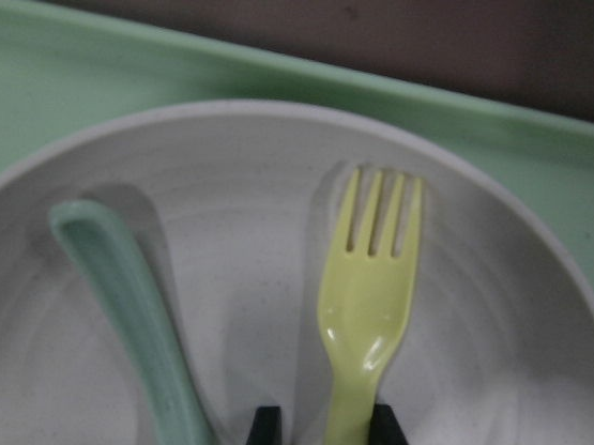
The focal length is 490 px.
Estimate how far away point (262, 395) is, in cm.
15.1
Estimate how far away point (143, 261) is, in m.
0.136
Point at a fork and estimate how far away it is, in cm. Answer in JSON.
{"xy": [368, 278], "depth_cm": 13.3}
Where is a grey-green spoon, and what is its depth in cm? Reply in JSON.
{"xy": [90, 232], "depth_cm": 12.9}
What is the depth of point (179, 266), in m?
0.139
